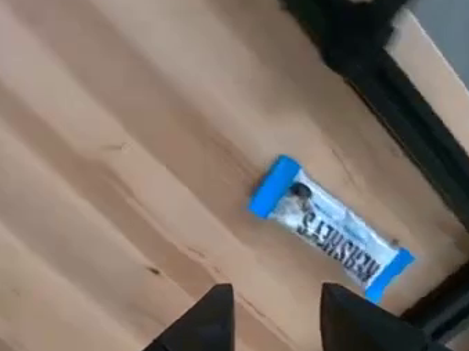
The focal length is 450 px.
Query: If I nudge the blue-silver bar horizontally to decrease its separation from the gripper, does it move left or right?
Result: Left
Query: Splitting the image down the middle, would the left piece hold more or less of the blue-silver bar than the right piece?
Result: Less
